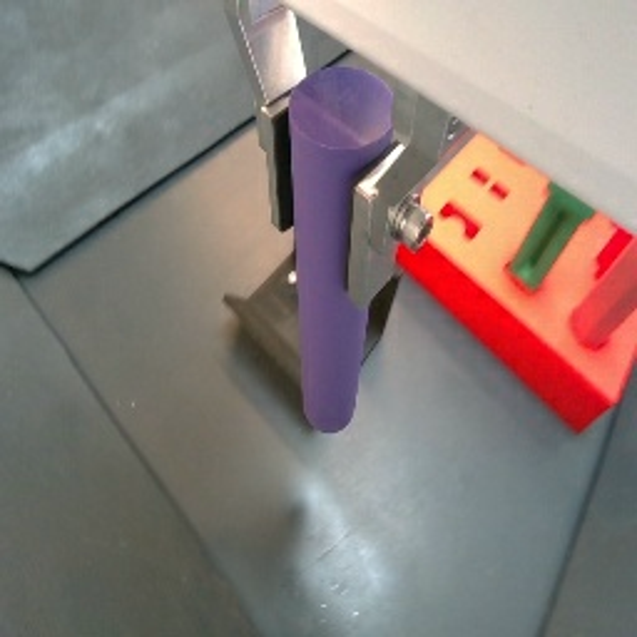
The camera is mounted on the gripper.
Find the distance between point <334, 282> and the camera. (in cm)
Approximately 15.0 cm.
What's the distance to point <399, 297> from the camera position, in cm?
I'd say 42.1 cm.
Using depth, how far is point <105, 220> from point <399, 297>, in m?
About 0.333 m apart.
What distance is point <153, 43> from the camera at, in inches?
Close to 18.0 in.
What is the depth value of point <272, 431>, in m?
0.343 m.
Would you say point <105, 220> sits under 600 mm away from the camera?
yes
